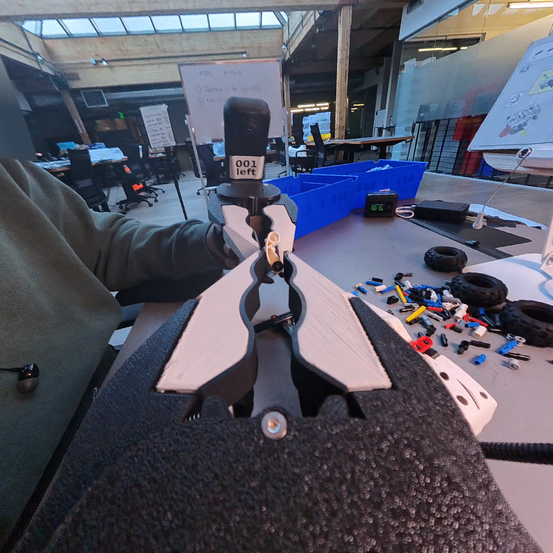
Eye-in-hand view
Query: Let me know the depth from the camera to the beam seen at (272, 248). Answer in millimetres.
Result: around 139 mm
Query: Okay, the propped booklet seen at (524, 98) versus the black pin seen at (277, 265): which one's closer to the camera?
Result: the black pin
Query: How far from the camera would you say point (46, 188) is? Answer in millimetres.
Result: around 310 mm
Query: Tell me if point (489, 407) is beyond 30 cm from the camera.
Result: no
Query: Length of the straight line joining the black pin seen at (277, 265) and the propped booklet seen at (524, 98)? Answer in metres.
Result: around 0.403 m
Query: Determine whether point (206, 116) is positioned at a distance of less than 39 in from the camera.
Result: no
